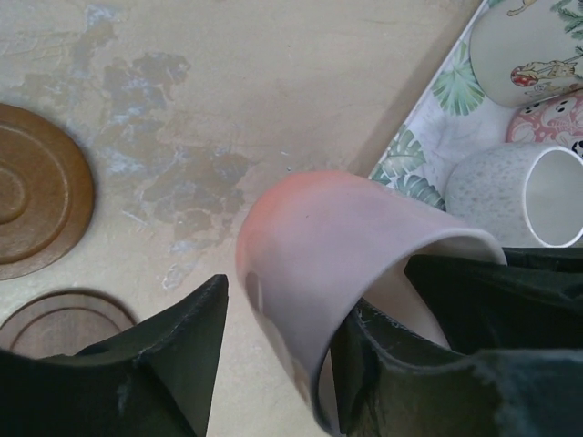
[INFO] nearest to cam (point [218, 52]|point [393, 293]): Point [393, 293]
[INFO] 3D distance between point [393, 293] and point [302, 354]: 77 mm
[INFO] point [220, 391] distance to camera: 278 mm
